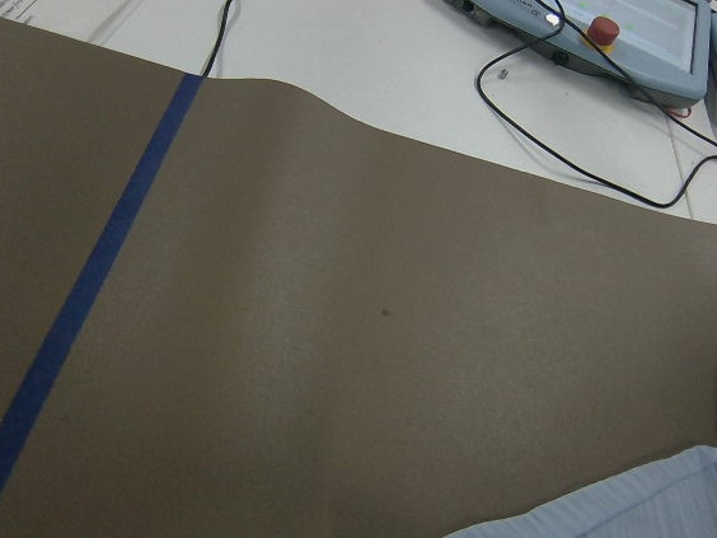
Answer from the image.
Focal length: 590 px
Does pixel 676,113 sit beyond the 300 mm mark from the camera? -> yep
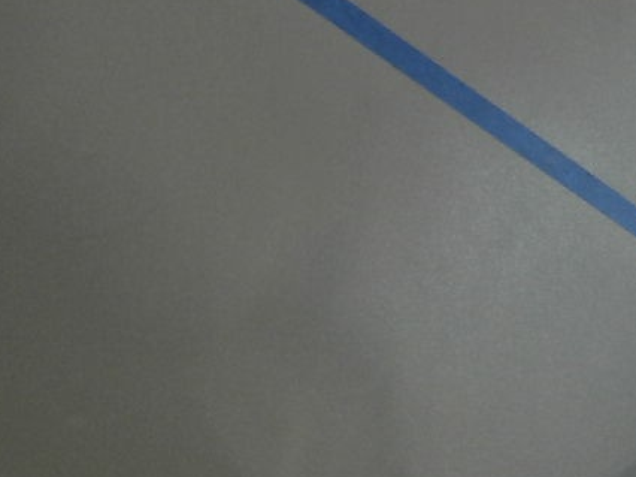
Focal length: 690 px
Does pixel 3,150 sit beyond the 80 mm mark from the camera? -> yep
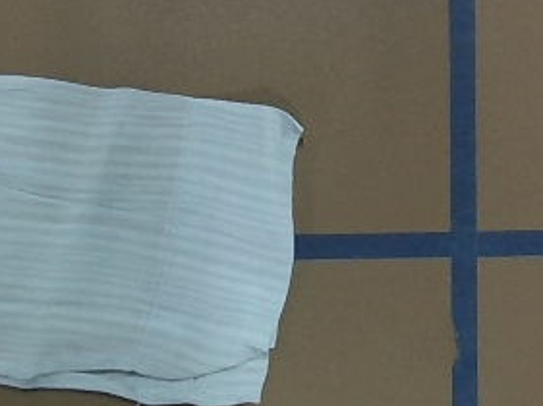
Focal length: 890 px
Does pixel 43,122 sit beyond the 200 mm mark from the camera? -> yep
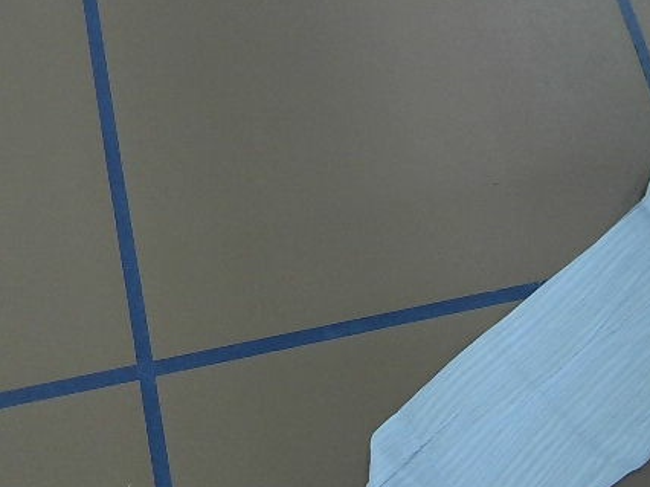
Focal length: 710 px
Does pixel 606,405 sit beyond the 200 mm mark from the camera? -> yep
